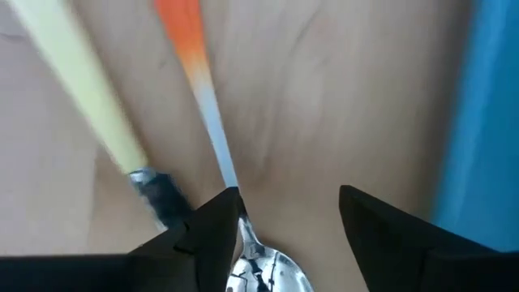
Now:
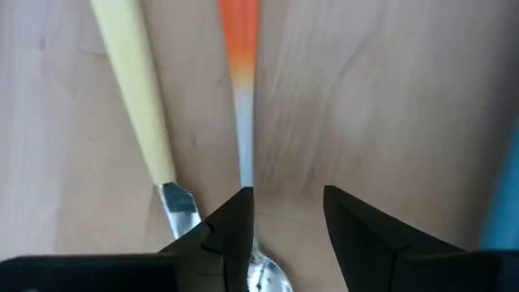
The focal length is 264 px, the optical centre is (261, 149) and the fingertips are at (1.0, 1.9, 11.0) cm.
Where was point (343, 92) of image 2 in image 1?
[295, 71]
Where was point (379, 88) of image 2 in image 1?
[331, 66]
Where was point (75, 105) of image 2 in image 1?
out of view
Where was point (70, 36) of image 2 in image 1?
out of view
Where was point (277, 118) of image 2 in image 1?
[229, 100]
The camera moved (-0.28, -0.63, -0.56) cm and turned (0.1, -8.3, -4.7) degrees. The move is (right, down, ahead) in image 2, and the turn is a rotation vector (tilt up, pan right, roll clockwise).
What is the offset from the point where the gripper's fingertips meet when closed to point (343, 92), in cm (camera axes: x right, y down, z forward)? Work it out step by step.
Same point in image 1: (295, 71)
Lens distortion: small
Without the rotation = (295, 71) rotated by (-0.1, 8.3, 4.7) degrees = (341, 74)
Disparity in y = 74 - 92 = -18 px
Pixels from centre = 74 - 149 = -75 px
Depth = (focal length * move down - pixels from centre * move ahead) / disparity = (264 * (-0.63) - (-75) * (-0.56)) / (-18) = (-166.32 - 42) / (-18) = -208.32 / (-18) = 11.6 cm
Right of the camera = (x - centre x) * depth / focal length = (343 - 261) * 11.6 / 264 = 3.6 cm
Down from the camera = (y - centre y) * depth / focal length = (92 - 149) * 11.6 / 264 = -2.5 cm
Offset = (right, down, depth) - fingertips = (3.6, -2.5, 11.6) - (1.0, 1.9, 11.0) = (2.6, -4.4, 0.6) cm
Would the fingertips close on that exact spot? no
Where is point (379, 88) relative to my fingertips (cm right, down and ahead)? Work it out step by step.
Same point in image 1: (331, 66)
Lens distortion: small
Without the rotation = (331, 66) rotated by (-0.1, 8.3, 4.7) degrees = (381, 70)
Disparity in y = 70 - 88 = -18 px
Pixels from centre = 70 - 149 = -79 px
Depth = (focal length * move down - pixels from centre * move ahead) / disparity = (264 * (-0.63) - (-79) * (-0.56)) / (-18) = (-166.32 - 44.24) / (-18) = -210.56 / (-18) = 11.7 cm
Right of the camera = (x - centre x) * depth / focal length = (379 - 261) * 11.7 / 264 = 5.2 cm
Down from the camera = (y - centre y) * depth / focal length = (88 - 149) * 11.7 / 264 = -2.7 cm
Offset = (right, down, depth) - fingertips = (5.2, -2.7, 11.7) - (1.0, 1.9, 11.0) = (4.2, -4.6, 0.7) cm
Would the fingertips close on that exact spot? no
